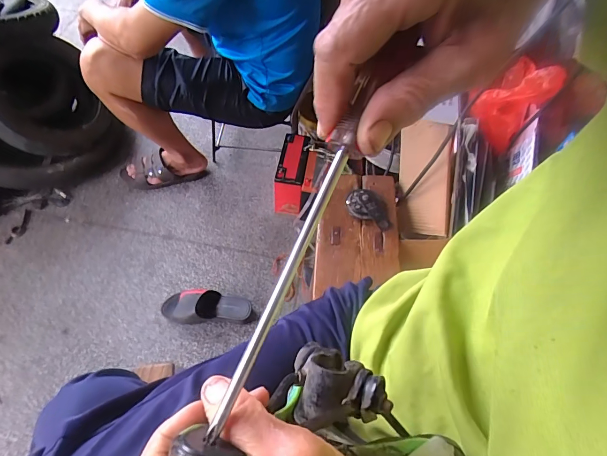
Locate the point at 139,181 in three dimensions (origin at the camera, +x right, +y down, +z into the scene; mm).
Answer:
(-529, -149, 1169)

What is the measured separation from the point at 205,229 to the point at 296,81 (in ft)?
1.68

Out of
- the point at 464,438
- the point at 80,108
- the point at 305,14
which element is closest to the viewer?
the point at 464,438

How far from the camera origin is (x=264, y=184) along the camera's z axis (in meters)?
1.26

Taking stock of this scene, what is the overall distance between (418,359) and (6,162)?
49.66 inches

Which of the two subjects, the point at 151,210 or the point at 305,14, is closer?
the point at 305,14

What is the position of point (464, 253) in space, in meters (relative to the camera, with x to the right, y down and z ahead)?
(0.153, 0.023, 0.372)

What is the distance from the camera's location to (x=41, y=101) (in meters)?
1.12

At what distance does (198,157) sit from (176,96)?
33.7 cm

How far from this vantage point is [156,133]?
1027mm

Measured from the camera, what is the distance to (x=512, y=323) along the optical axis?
0.27m

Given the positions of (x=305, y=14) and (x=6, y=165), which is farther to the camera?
(x=6, y=165)

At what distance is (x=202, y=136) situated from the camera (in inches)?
52.69

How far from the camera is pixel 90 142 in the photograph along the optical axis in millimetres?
1161

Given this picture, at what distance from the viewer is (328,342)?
400mm

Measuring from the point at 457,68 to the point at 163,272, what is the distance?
1019mm

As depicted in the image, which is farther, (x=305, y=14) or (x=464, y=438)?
(x=305, y=14)

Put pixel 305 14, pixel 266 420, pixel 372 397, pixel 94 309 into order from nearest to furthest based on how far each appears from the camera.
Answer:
pixel 266 420 → pixel 372 397 → pixel 305 14 → pixel 94 309

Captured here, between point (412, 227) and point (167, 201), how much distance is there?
0.77 metres

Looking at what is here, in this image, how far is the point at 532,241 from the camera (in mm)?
271

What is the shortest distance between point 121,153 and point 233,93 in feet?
1.74

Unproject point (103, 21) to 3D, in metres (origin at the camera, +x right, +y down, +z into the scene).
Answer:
(-0.442, -0.456, 0.783)

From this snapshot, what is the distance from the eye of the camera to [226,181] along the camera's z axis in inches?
49.02
